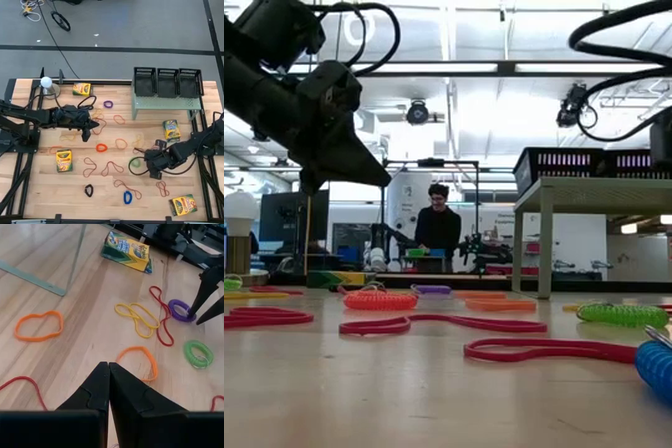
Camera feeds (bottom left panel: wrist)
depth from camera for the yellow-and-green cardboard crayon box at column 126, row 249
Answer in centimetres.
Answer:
Approximately 42.7 centimetres.
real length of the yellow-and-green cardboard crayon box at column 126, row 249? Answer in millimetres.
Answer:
Approximately 101 millimetres.
